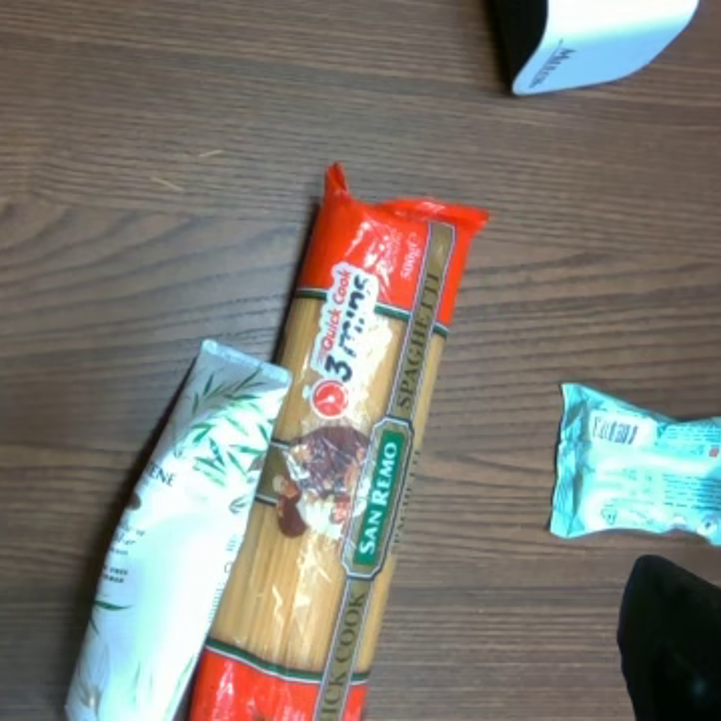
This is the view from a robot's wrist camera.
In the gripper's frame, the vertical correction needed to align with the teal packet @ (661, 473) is 13.6 centimetres down.
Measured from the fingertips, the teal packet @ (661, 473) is 33.4 centimetres away.
